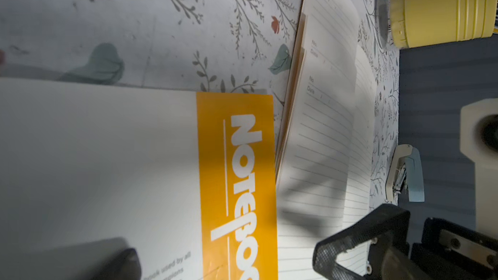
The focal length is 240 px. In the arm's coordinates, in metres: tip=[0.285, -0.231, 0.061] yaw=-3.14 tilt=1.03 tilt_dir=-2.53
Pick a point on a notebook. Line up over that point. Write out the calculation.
Notebook: at (324, 149)
Spot straight below the gripper: (191, 235)
Offset right in the image: about 0.141 m
Offset up in the image: about 0.035 m
Image right, in the arm's axes = (cos(yaw), sin(yaw)) = (cos(-3.14), sin(-3.14)) = (-1.000, -0.002)
Image up, in the arm's axes = (-sin(yaw), cos(yaw)) = (0.002, -1.000)
Move = offset right * image right + offset up * image up = 0.141 * (-1.000, -0.002) + 0.035 * (0.002, -1.000) = (-0.141, -0.035) m
Goal = tip + move = (0.285, -0.231) + (-0.141, -0.035) = (0.144, -0.266) m
Distance to move = sqrt((-0.141)^2 + (-0.035)^2) = 0.145 m
Lined up to begin with (within 0.02 m)? 0.145 >= 0.02, so no
